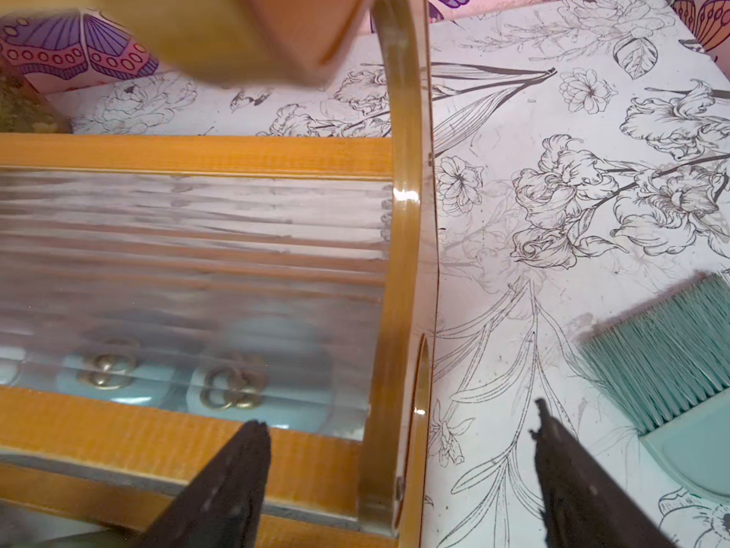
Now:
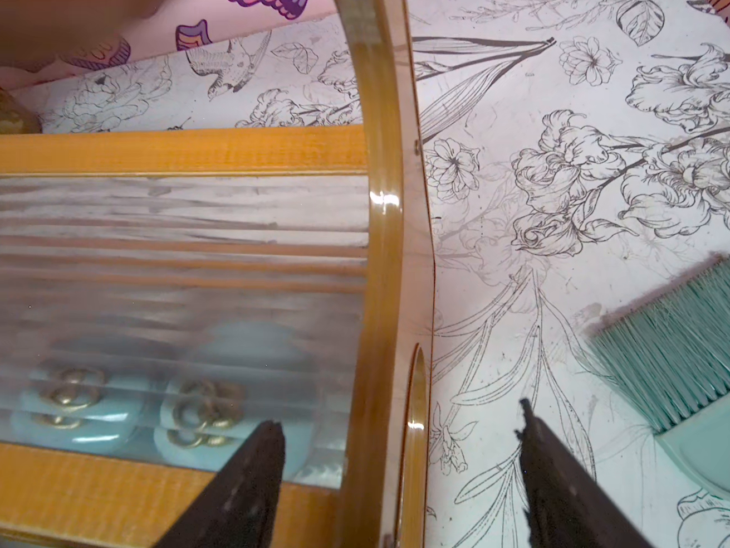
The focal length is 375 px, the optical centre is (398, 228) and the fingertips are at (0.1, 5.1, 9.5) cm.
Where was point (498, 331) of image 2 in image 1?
[496, 335]
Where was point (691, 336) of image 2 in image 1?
[675, 346]
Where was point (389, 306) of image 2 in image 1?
[406, 293]
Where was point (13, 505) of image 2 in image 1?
[79, 444]
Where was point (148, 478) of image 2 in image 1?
[196, 425]
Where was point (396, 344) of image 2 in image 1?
[411, 328]
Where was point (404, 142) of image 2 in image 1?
[423, 152]
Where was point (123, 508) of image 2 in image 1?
[175, 449]
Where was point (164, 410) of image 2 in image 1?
[195, 378]
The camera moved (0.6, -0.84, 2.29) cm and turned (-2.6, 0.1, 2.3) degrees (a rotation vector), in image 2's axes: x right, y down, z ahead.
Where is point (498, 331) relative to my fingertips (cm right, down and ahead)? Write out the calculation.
Same point in image 1: (496, 335)
Lens distortion: small
Corrected for the turn = (496, 335) rotated by (2.6, -0.1, -2.3) degrees = (498, 313)
Disparity in y = 313 - 331 = -18 px
Pixels from centre = 313 - 228 = 85 px
Depth = (focal length * move down - pixels from centre * move ahead) / disparity = (375 * (-0.84) - 85 * 2.29) / (-18) = (-315 - 194.65) / (-18) = -509.65 / (-18) = 28.3 cm
Right of the camera: about 7.6 cm
Down from the camera: about 7.3 cm
Offset = (right, down, depth) - fingertips = (7.6, 7.3, 28.3) - (0.1, 5.1, 9.5) = (7.5, 2.2, 18.8) cm
Between the fingers? no
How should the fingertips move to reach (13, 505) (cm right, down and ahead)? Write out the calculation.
Same point in image 1: (79, 444)
Lens distortion: small
Corrected for the turn = (79, 444) rotated by (2.6, -0.1, -2.3) degrees = (94, 434)
Disparity in x = 94 - 13 = 81 px
Pixels from centre = 94 - 398 = -304 px
Depth = (focal length * move right - pixels from centre * move ahead) / disparity = (375 * 0.6 - (-304) * 2.29) / 81 = (225 - (-696.16)) / 81 = 921.16 / 81 = 11.4 cm
Right of the camera: about -11.7 cm
Down from the camera: about 7.9 cm
Offset = (right, down, depth) - fingertips = (-11.7, 7.9, 11.4) - (0.1, 5.1, 9.5) = (-11.8, 2.8, 1.9) cm
Between the fingers? no
